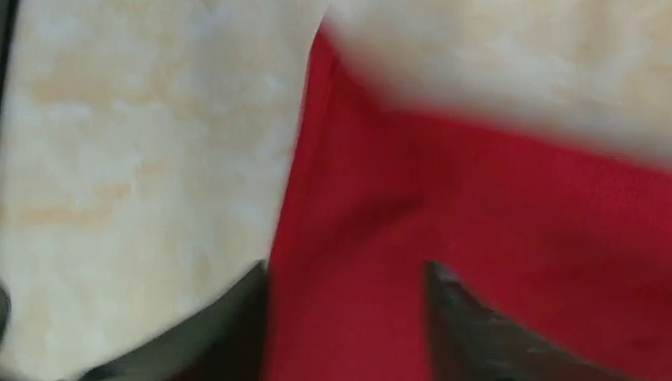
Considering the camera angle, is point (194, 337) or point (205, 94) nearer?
point (194, 337)

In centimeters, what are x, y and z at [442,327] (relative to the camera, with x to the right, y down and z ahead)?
(2.3, 3.0, 11.5)

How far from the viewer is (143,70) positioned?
8.33 inches

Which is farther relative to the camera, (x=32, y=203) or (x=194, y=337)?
(x=32, y=203)

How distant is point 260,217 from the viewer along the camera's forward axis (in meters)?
0.224

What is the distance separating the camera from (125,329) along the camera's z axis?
9.19 inches

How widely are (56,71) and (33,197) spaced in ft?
0.175

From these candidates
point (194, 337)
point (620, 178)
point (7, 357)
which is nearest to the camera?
point (194, 337)

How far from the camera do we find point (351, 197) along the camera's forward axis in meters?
0.213

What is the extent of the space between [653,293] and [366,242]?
119 millimetres

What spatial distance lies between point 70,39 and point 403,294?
0.168m

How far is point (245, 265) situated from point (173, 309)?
3.5 centimetres

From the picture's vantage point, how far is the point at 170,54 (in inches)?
8.29

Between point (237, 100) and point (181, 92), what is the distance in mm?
23

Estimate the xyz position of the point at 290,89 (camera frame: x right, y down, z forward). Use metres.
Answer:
(-0.018, -0.040, 0.214)

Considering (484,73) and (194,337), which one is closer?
(194,337)

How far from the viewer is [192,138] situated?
217 millimetres

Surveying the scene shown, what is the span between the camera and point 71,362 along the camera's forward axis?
23.7cm

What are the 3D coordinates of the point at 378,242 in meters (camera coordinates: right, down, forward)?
(0.018, 0.022, 0.218)

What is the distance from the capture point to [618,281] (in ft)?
0.693

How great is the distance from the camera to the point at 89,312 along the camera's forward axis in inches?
9.12

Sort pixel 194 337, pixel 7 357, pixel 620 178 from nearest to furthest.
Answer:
pixel 194 337
pixel 620 178
pixel 7 357

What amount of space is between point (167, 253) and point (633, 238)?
19.2 centimetres
